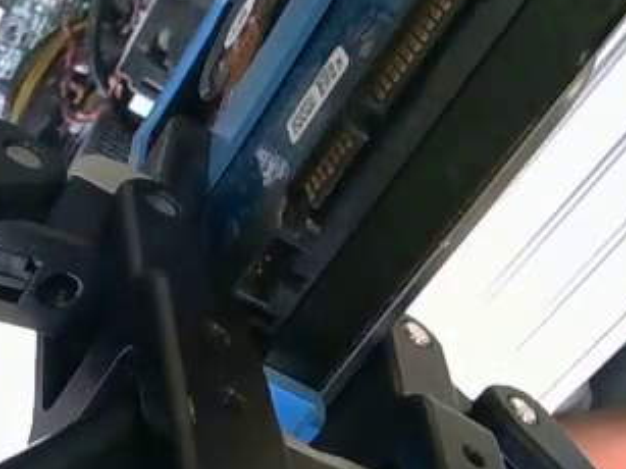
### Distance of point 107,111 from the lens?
~0.358 metres.

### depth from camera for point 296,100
~0.119 metres.

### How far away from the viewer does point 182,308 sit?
~0.090 metres.

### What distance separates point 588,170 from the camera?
~0.474 metres.

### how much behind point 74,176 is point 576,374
~0.431 metres.

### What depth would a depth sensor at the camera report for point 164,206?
~0.109 metres.

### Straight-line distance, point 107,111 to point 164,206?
~0.264 metres.

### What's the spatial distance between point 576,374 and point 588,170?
~0.146 metres.

